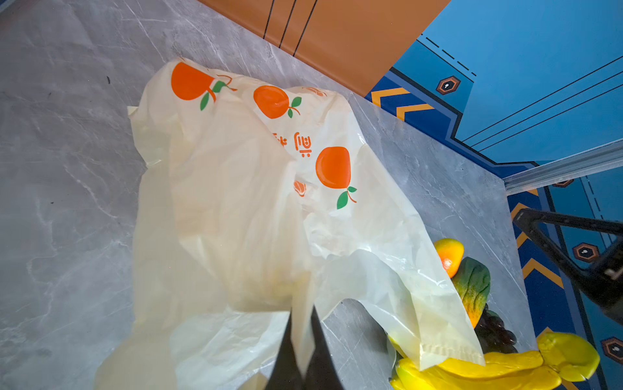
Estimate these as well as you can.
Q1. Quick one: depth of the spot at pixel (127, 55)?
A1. 33.6 cm

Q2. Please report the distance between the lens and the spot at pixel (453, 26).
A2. 40.1 cm

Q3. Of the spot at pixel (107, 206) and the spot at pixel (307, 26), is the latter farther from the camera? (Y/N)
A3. Y

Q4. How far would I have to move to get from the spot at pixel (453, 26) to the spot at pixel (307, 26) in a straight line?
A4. 27.5 cm

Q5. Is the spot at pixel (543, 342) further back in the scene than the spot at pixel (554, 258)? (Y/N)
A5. Y

